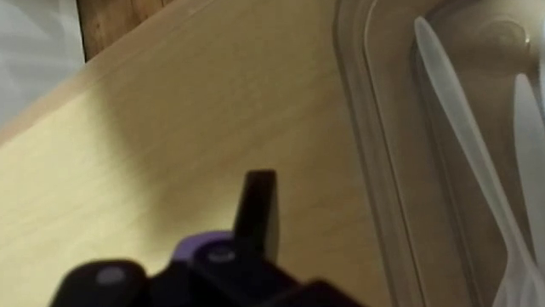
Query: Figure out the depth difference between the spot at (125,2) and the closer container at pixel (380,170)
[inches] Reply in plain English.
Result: The front-to-back separation from the container at pixel (380,170) back to the spot at (125,2) is 55.8 in.
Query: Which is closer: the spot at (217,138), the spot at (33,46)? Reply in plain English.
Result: Of the two, the spot at (217,138) and the spot at (33,46), the one nearest the camera is the spot at (217,138).
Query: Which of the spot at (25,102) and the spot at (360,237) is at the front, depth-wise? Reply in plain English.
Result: Measured from the camera, the closer of the spot at (25,102) and the spot at (360,237) is the spot at (360,237).
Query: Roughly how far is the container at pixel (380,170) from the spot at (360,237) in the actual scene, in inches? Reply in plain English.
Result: From the container at pixel (380,170) to the spot at (360,237) it is 1.1 in.
